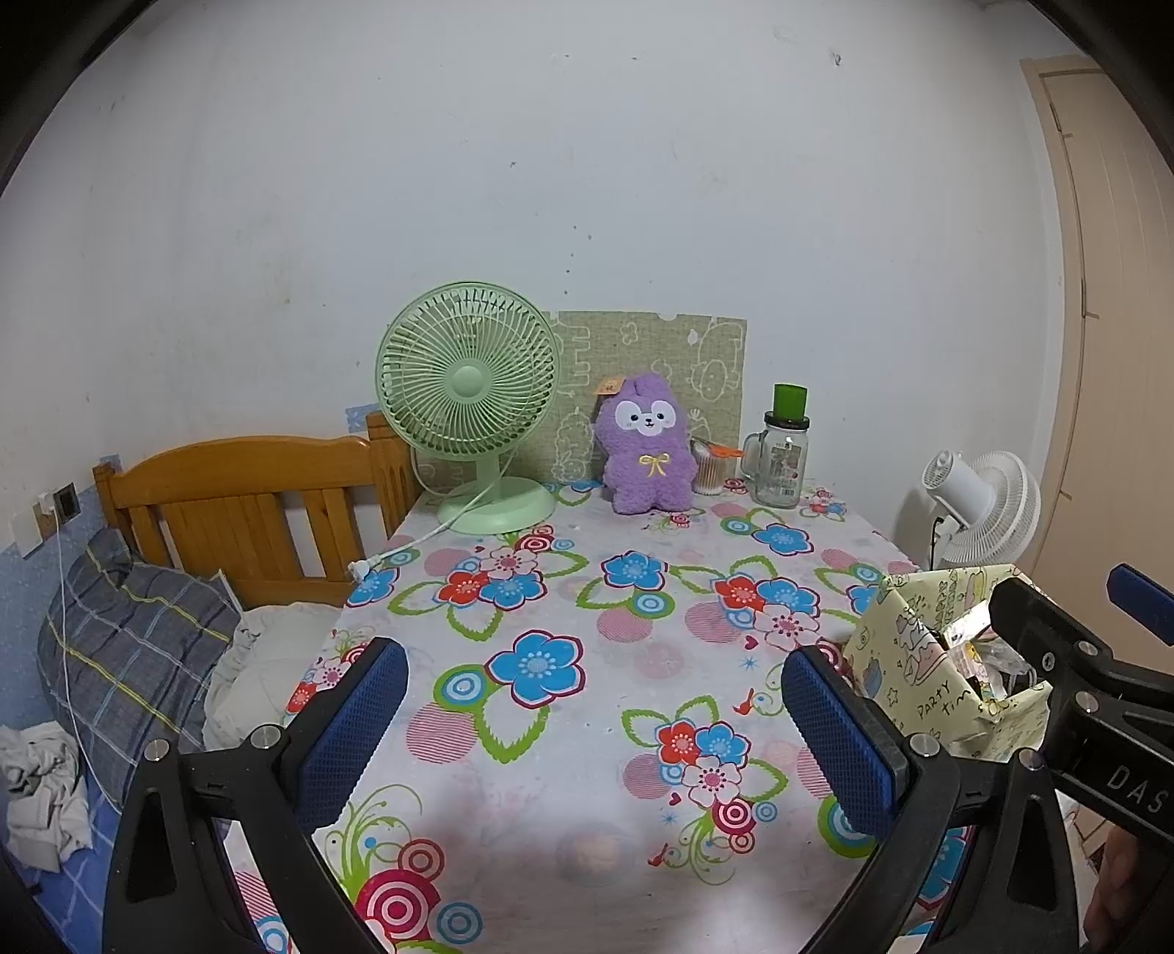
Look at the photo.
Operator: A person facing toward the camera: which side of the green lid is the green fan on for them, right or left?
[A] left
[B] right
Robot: B
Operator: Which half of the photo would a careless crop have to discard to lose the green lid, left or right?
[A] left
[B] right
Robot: B
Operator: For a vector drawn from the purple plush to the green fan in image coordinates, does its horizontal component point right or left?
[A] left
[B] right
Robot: A
